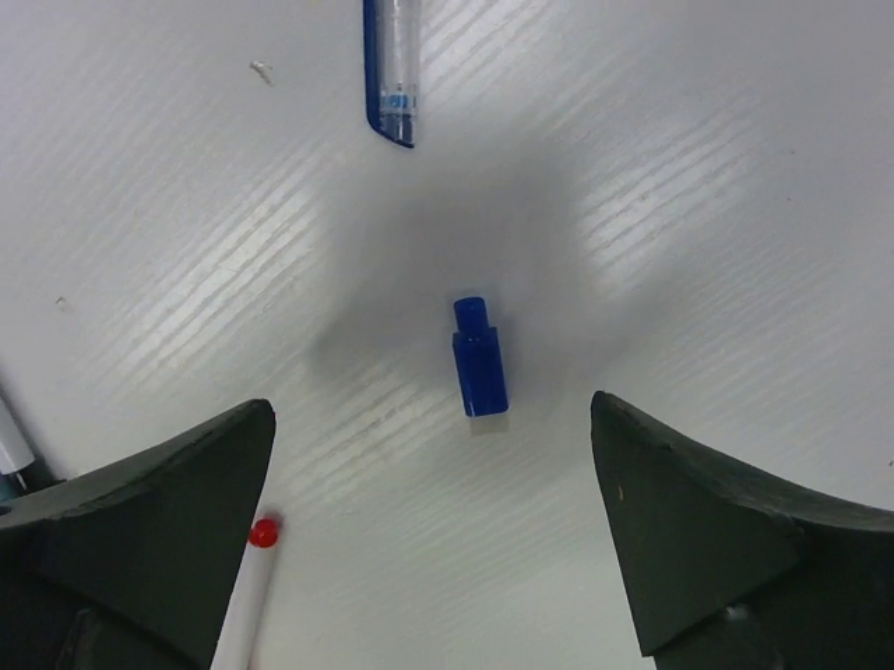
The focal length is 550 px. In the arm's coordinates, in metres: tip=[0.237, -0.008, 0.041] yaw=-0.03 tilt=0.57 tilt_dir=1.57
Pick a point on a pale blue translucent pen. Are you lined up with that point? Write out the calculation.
Pale blue translucent pen: at (389, 20)
Going straight down, the gripper lands at: (434, 381)
Offset right in the image: about -0.008 m
Offset up in the image: about 0.097 m
Image right, in the arm's axes = (cos(yaw), sin(yaw)) = (cos(-0.03), sin(-0.03)) = (1.000, -0.030)
Image up, in the arm's axes = (-sin(yaw), cos(yaw)) = (0.030, 1.000)
Move = offset right * image right + offset up * image up = -0.008 * (1.000, -0.030) + 0.097 * (0.030, 1.000) = (-0.005, 0.097) m
Goal = tip + move = (0.237, -0.008) + (-0.005, 0.097) = (0.232, 0.089) m
Distance to move = sqrt((-0.005)^2 + 0.097^2) = 0.097 m
Lined up (within 0.02 m)? 0.097 >= 0.02, so no
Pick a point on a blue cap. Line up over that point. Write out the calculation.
Blue cap: at (477, 345)
Going straight down, the gripper lands at: (434, 381)
Offset right in the image: about 0.013 m
Offset up in the image: about 0.015 m
Image right, in the arm's axes = (cos(yaw), sin(yaw)) = (cos(-0.03), sin(-0.03)) = (1.000, -0.030)
Image up, in the arm's axes = (-sin(yaw), cos(yaw)) = (0.030, 1.000)
Move = offset right * image right + offset up * image up = 0.013 * (1.000, -0.030) + 0.015 * (0.030, 1.000) = (0.013, 0.015) m
Goal = tip + move = (0.237, -0.008) + (0.013, 0.015) = (0.250, 0.007) m
Distance to move = sqrt(0.013^2 + 0.015^2) = 0.01985 m
Lined up before the move (within 0.02 m)? 0.01985 < 0.02, so yes
